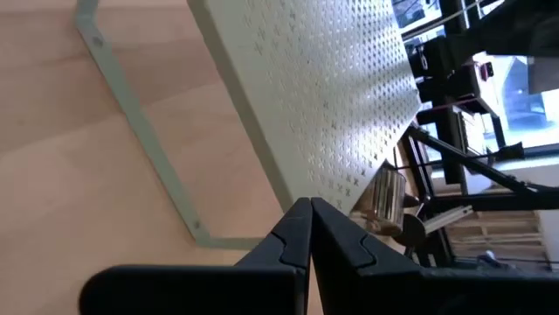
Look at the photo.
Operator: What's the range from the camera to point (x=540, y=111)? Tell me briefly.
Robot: Maybe 108.6 in.
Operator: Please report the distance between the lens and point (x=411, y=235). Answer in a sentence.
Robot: It's 21.7 in away.
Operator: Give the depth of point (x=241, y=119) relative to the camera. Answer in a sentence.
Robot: Point (x=241, y=119) sits about 6.1 in away.
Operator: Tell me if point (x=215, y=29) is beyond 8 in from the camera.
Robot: No
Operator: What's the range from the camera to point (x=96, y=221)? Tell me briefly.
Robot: 8.1 in from the camera.
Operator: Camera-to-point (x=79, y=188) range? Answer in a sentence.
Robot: It's 7.9 in away.
